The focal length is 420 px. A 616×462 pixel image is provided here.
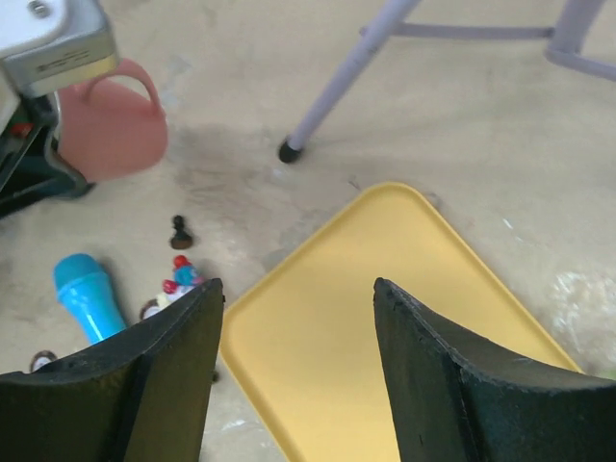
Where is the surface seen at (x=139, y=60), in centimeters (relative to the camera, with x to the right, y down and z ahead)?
(-18.5, -18.7, 45.3)

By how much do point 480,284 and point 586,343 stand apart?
0.263 feet

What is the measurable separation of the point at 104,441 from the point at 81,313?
37.5 cm

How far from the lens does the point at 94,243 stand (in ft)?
1.444

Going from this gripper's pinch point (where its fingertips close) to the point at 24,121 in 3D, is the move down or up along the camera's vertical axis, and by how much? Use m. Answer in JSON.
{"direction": "up", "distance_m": 0.075}

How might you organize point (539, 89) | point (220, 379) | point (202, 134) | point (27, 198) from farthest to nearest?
1. point (202, 134)
2. point (220, 379)
3. point (539, 89)
4. point (27, 198)

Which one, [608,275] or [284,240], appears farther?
[284,240]

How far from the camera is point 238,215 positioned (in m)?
0.393

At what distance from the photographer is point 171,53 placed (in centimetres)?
44.1

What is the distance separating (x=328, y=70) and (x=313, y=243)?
160 mm

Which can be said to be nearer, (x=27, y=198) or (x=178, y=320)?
(x=178, y=320)

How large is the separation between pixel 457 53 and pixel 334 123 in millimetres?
116

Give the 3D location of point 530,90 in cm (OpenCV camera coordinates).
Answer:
(17.4, -11.0, 32.9)

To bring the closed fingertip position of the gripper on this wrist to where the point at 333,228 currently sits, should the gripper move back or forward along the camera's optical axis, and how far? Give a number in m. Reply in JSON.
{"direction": "forward", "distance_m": 0.208}

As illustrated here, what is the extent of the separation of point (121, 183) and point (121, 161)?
13.8 centimetres

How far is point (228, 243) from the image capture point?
0.392 m

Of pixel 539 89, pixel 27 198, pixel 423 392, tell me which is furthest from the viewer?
pixel 539 89

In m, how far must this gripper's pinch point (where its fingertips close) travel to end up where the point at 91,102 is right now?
0.216

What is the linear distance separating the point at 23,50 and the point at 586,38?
368 millimetres

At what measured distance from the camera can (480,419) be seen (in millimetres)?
62

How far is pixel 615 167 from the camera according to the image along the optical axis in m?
0.305

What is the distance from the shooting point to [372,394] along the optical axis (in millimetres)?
333

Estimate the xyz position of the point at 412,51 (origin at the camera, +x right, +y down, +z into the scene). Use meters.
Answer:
(0.090, -0.154, 0.362)

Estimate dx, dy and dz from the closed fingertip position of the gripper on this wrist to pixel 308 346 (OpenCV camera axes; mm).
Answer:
(5, 70, 206)

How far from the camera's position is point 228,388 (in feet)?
1.224

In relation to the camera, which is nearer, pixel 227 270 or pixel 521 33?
pixel 521 33

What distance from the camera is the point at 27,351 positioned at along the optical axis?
1.478 feet
